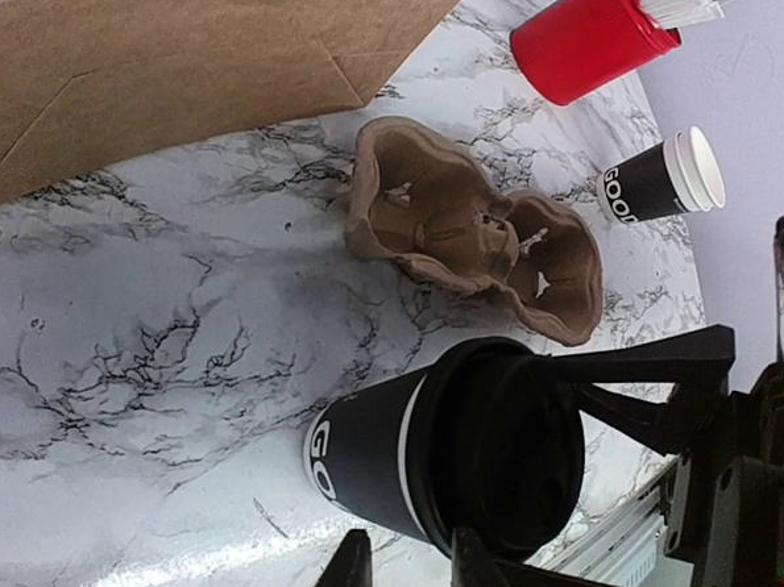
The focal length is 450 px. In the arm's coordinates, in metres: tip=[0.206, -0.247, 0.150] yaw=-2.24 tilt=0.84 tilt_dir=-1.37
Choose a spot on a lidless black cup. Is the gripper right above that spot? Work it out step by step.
Lidless black cup: at (465, 441)
Spot straight below the gripper: (249, 461)
Gap right in the picture ≈ 0.038 m
Gap up in the picture ≈ 0.020 m
Picture right, in the arm's axes = (cos(yaw), sin(yaw)) = (cos(-2.24), sin(-2.24)) = (-0.620, -0.784)
Picture up, in the arm's axes = (-sin(yaw), cos(yaw)) = (0.784, -0.620)
Move = gap right * picture right + gap up * picture up = 0.038 * (-0.620, -0.784) + 0.020 * (0.784, -0.620) = (-0.008, -0.042) m
Target = tip + move = (0.206, -0.247) + (-0.008, -0.042) = (0.198, -0.289) m
Length of the move = sqrt((-0.008)^2 + (-0.042)^2) = 0.043 m
Lined up (within 0.02 m)? 0.043 >= 0.02, so no
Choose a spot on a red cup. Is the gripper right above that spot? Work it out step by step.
Red cup: at (590, 37)
Spot straight below the gripper: (249, 461)
Gap right in the picture ≈ 0.255 m
Gap up in the picture ≈ 0.351 m
Picture right, in the arm's axes = (cos(yaw), sin(yaw)) = (cos(-2.24), sin(-2.24)) = (-0.620, -0.784)
Picture up, in the arm's axes = (-sin(yaw), cos(yaw)) = (0.784, -0.620)
Move = gap right * picture right + gap up * picture up = 0.255 * (-0.620, -0.784) + 0.351 * (0.784, -0.620) = (0.117, -0.418) m
Target = tip + move = (0.206, -0.247) + (0.117, -0.418) = (0.323, -0.665) m
Length of the move = sqrt(0.117^2 + (-0.418)^2) = 0.434 m
Lined up (within 0.02 m)? 0.434 >= 0.02, so no
